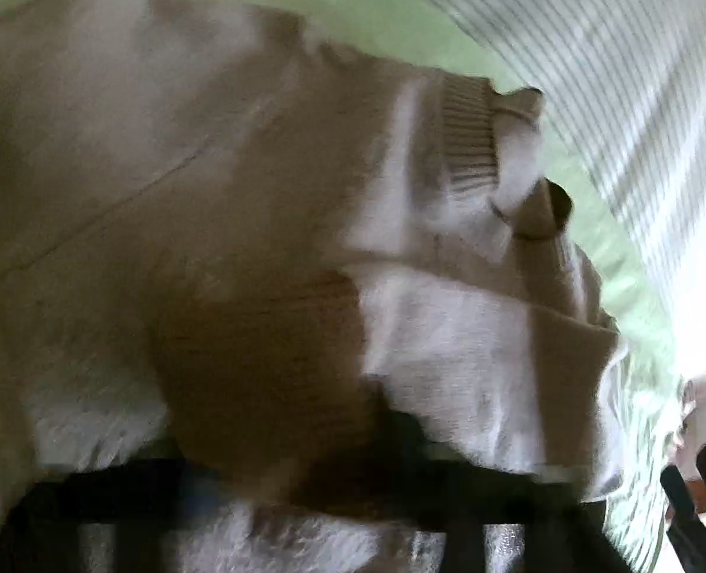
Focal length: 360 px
Q1. Which one is farther, camera-wise: point (499, 252) or point (126, 162)?
A1. Point (499, 252)

Q2. Which one is farther, camera-wise: point (404, 127) or point (263, 471)?
A2. Point (404, 127)

Q3. Which one is farther, camera-wise: point (132, 403) or point (501, 347)?
A3. Point (501, 347)

Q4. Quick one: depth of point (9, 436)?
A4. 69 millimeters

Q5. How far off is point (501, 347) from point (263, 471)?
A5. 158 millimeters

